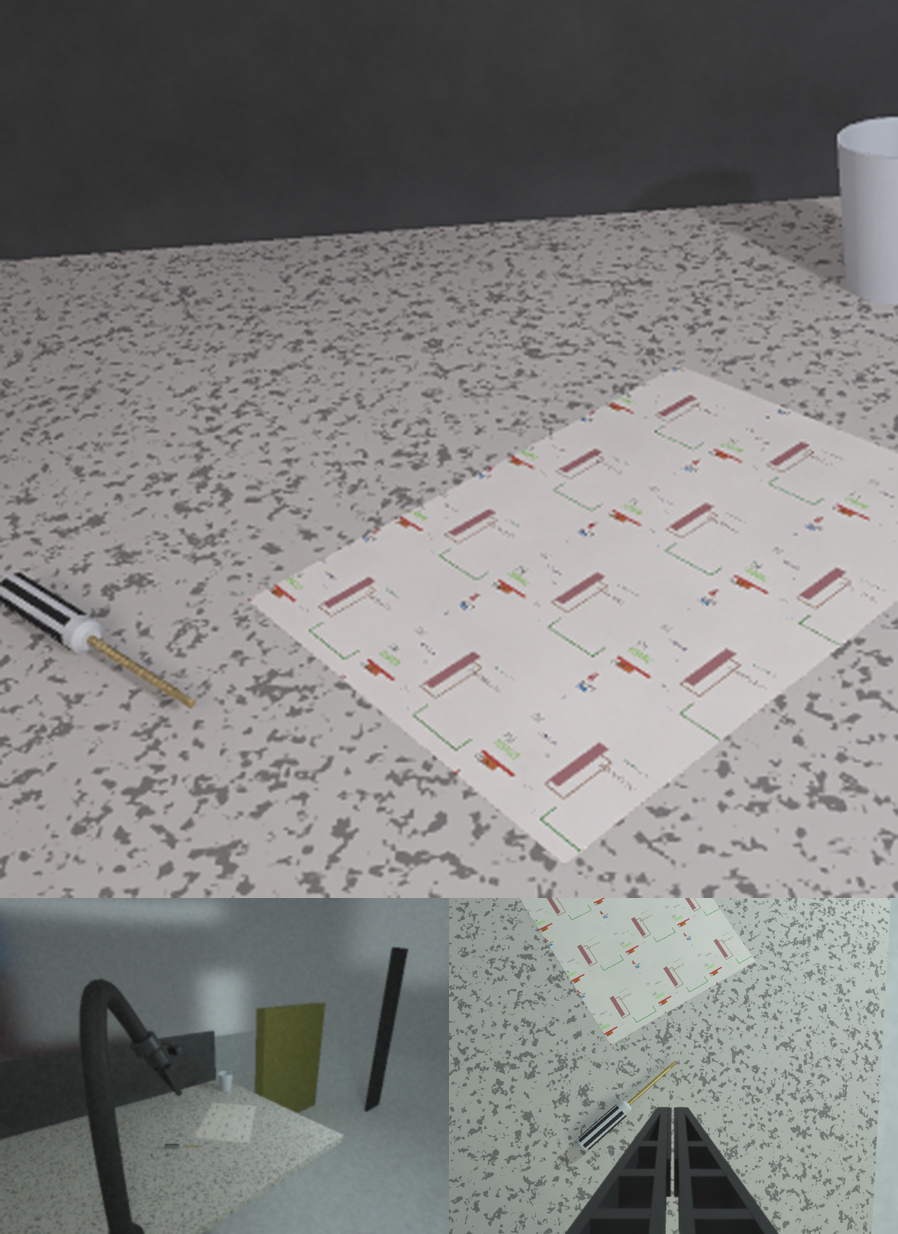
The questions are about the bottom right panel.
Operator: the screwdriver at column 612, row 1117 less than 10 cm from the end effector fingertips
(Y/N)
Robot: N
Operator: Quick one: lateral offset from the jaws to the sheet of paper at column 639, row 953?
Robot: 4.2 cm left or so.
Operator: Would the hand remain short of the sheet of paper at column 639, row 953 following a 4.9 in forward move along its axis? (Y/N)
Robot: Y
